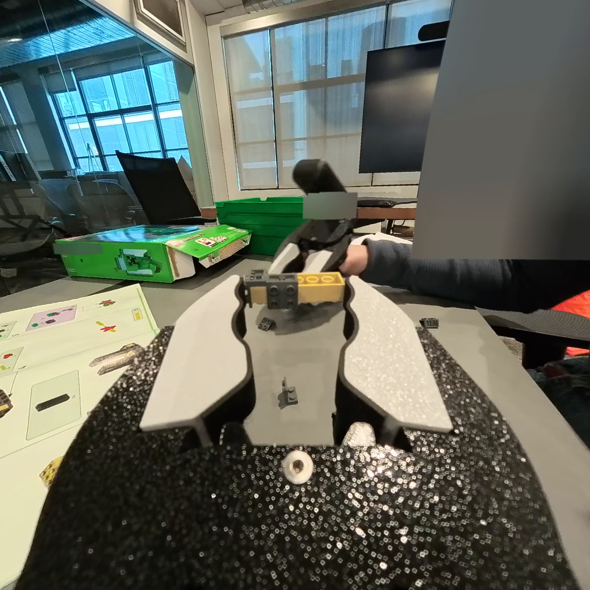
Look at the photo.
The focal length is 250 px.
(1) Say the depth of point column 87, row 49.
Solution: Approximately 137.0 inches.
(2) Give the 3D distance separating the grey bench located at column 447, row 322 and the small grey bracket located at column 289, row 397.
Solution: Approximately 9.1 inches.
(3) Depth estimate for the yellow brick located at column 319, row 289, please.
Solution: Approximately 4.9 inches.
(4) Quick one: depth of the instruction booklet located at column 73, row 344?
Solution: Approximately 11.3 inches.
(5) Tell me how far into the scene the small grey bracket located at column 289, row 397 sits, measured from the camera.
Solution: Approximately 8.1 inches.
